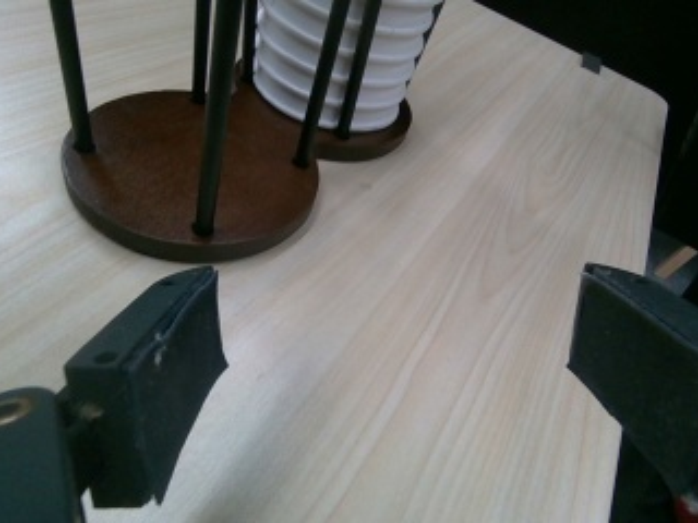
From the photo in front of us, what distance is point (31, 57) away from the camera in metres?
0.241

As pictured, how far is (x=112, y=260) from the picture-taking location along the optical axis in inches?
6.87

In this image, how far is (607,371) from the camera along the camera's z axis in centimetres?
8.6

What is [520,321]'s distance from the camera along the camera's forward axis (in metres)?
0.213

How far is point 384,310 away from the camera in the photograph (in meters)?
0.195

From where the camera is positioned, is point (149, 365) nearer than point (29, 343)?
Yes

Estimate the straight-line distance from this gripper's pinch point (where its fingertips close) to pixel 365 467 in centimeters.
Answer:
6.9

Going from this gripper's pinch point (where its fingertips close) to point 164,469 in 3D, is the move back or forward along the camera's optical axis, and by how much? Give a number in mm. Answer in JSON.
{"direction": "back", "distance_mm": 40}

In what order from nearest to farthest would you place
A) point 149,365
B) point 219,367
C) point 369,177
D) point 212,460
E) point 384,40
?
1. point 149,365
2. point 219,367
3. point 212,460
4. point 384,40
5. point 369,177

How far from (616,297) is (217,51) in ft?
0.367

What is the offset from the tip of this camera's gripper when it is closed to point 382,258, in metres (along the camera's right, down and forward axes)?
(0.005, -0.009, 0.101)

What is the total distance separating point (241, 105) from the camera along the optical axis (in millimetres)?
244

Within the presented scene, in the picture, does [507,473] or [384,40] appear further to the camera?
[384,40]

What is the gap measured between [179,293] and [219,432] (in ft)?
0.248

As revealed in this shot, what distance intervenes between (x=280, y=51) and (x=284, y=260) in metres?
0.106

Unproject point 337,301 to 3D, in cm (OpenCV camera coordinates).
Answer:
(-0.5, 1.6, 19.1)

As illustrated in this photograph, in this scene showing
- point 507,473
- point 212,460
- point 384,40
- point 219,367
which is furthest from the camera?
point 384,40

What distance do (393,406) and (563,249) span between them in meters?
0.150

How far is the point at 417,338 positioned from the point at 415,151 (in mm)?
134

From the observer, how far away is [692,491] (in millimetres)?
67

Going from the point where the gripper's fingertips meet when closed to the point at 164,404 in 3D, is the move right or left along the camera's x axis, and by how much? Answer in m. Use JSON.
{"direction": "left", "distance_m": 0.039}

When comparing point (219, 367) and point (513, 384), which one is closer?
point (219, 367)

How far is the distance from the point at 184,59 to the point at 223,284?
0.170 metres

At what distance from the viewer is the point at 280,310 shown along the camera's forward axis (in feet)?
0.593

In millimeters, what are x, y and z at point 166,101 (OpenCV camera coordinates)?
(-88, -78, 229)

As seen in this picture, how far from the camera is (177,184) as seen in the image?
0.636 feet

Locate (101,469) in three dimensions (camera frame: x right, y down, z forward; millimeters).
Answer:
(-35, 30, 67)
